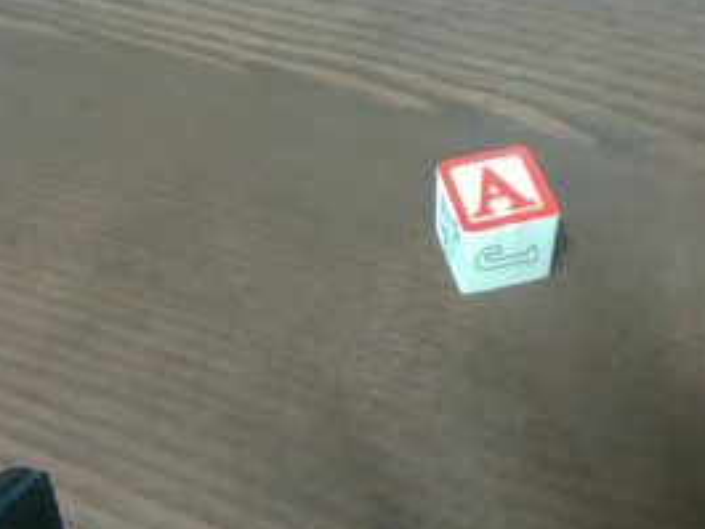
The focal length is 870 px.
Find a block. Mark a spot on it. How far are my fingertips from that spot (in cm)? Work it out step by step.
Where the fingertips would meet: at (440, 519), depth ≈ 9.5 cm
Block: at (498, 211), depth ≈ 25.2 cm
Forward = object depth - fingertip depth = 25.2 - 9.5 = 15.7 cm
Right of the fingertips ≈ 1.5 cm
Down from the fingertips ≈ -3.5 cm
Straight-line distance = √(forward² + right² + down²) = √(15.7² + 1.5² + (-3.5)²) = 16.2 cm
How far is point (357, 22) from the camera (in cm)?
35.9
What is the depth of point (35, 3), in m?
0.362
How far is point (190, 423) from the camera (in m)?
0.237
